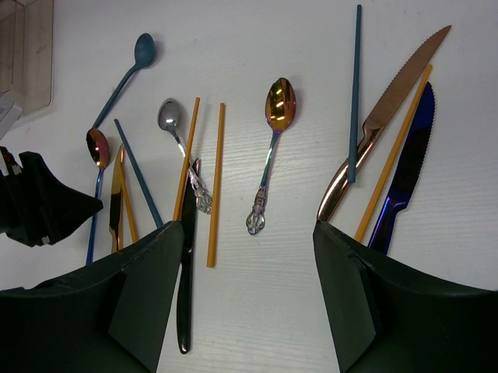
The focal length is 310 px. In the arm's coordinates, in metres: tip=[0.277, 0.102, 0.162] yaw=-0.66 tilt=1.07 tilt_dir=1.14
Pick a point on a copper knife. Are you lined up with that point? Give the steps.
Copper knife: pixel (398, 89)
Spot straight below the gripper: (314, 232)
Offset right in the picture ≈ 0.085 m
Offset up in the picture ≈ 0.130 m
Picture right, in the arm's axes = (cos(yaw), sin(yaw)) = (cos(-0.66), sin(-0.66)) = (0.790, -0.613)
Picture up, in the arm's axes = (-sin(yaw), cos(yaw)) = (0.613, 0.790)
Move = offset right × picture right + offset up × picture up = 0.085 × (0.790, -0.613) + 0.130 × (0.613, 0.790) = (0.147, 0.051) m
Goal = tip + move = (0.277, 0.102) + (0.147, 0.051) = (0.424, 0.153) m
Distance to move = √(0.147² + 0.051²) = 0.156 m
Lined up (within 0.02 m)? 0.156 ≥ 0.02, so no
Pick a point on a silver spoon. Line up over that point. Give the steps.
Silver spoon: pixel (168, 116)
Spot straight below the gripper: (314, 232)
Offset right in the picture ≈ -0.168 m
Offset up in the picture ≈ 0.142 m
Picture right, in the arm's axes = (cos(yaw), sin(yaw)) = (cos(-0.66), sin(-0.66)) = (0.790, -0.613)
Picture up, in the arm's axes = (-sin(yaw), cos(yaw)) = (0.613, 0.790)
Move = offset right × picture right + offset up × picture up = -0.168 × (0.790, -0.613) + 0.142 × (0.613, 0.790) = (-0.046, 0.215) m
Goal = tip + move = (0.277, 0.102) + (-0.046, 0.215) = (0.231, 0.317) m
Distance to move = √((-0.046)² + 0.215²) = 0.220 m
Lined up to begin with (within 0.02 m)? 0.220 ≥ 0.02, so no
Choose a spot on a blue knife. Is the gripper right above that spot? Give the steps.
Blue knife: pixel (412, 155)
Spot straight below the gripper: (314, 232)
Offset right in the picture ≈ 0.090 m
Offset up in the picture ≈ 0.066 m
Picture right, in the arm's axes = (cos(yaw), sin(yaw)) = (cos(-0.66), sin(-0.66)) = (0.790, -0.613)
Picture up, in the arm's axes = (-sin(yaw), cos(yaw)) = (0.613, 0.790)
Move = offset right × picture right + offset up × picture up = 0.090 × (0.790, -0.613) + 0.066 × (0.613, 0.790) = (0.112, -0.003) m
Goal = tip + move = (0.277, 0.102) + (0.112, -0.003) = (0.389, 0.099) m
Distance to move = √(0.112² + (-0.003)²) = 0.112 m
Lined up (within 0.02 m)? 0.112 ≥ 0.02, so no
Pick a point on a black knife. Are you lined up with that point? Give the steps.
Black knife: pixel (189, 210)
Spot straight below the gripper: (314, 232)
Offset right in the picture ≈ -0.141 m
Offset up in the picture ≈ 0.027 m
Picture right, in the arm's axes = (cos(yaw), sin(yaw)) = (cos(-0.66), sin(-0.66)) = (0.790, -0.613)
Picture up, in the arm's axes = (-sin(yaw), cos(yaw)) = (0.613, 0.790)
Move = offset right × picture right + offset up × picture up = -0.141 × (0.790, -0.613) + 0.027 × (0.613, 0.790) = (-0.095, 0.108) m
Goal = tip + move = (0.277, 0.102) + (-0.095, 0.108) = (0.182, 0.210) m
Distance to move = √((-0.095)² + 0.108²) = 0.144 m
Lined up (within 0.02 m)? 0.144 ≥ 0.02, so no
